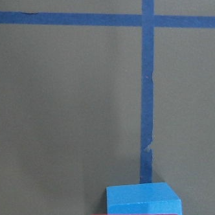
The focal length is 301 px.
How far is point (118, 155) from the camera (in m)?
0.24
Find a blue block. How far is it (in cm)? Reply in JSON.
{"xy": [142, 200], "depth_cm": 20.1}
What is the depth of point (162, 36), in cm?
24.6
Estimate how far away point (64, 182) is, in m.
0.24
